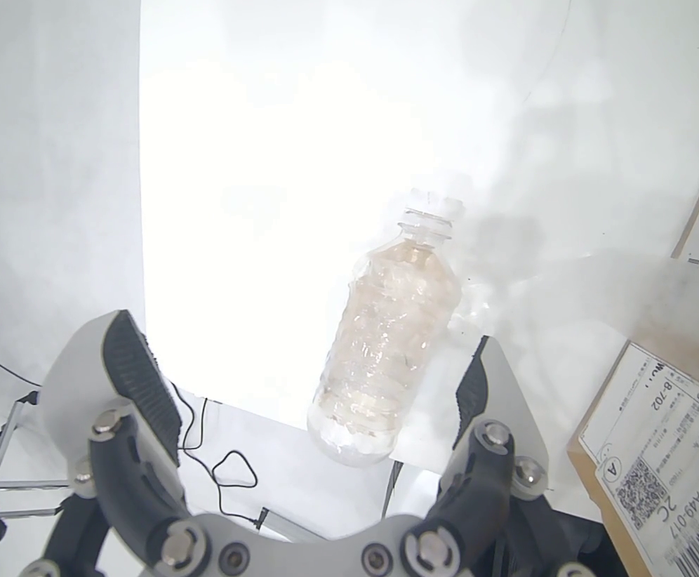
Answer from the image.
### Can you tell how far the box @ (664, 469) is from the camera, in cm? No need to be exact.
The depth is 16cm.

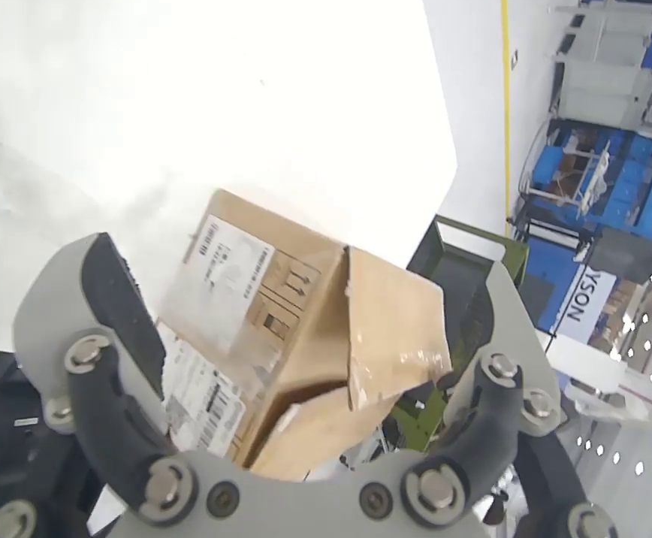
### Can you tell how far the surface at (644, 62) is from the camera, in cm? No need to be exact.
The depth is 297cm.

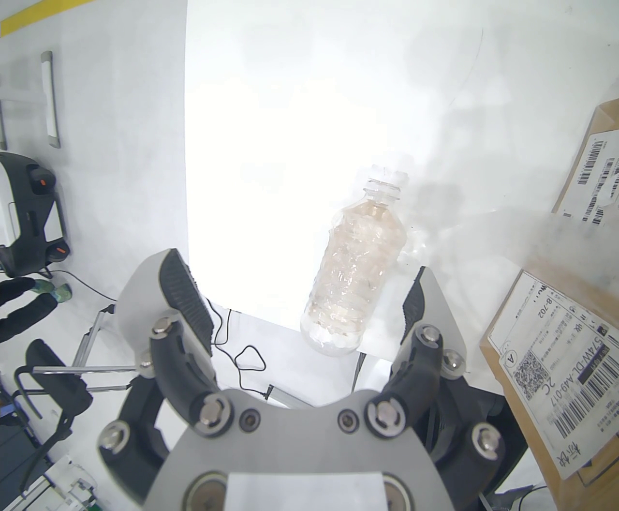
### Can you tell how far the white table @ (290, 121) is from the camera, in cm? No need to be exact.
The depth is 23cm.

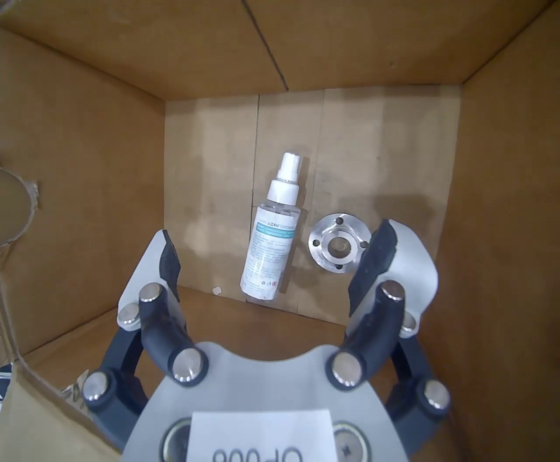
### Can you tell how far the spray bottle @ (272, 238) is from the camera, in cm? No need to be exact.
The depth is 18cm.

